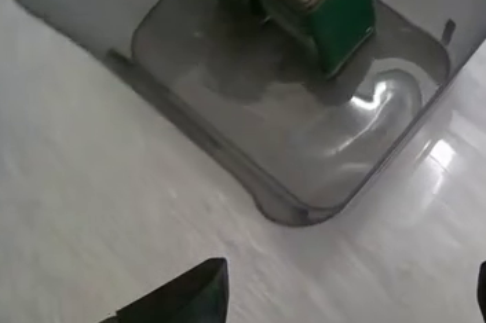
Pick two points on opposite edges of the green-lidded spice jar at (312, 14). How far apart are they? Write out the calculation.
True size ≈ 5.7 cm
Opposite edges: (269, 14), (375, 14)
Size in the image = 375 - 269 = 106 px
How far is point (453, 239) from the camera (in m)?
0.238
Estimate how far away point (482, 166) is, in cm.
24.0
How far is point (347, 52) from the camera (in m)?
0.246
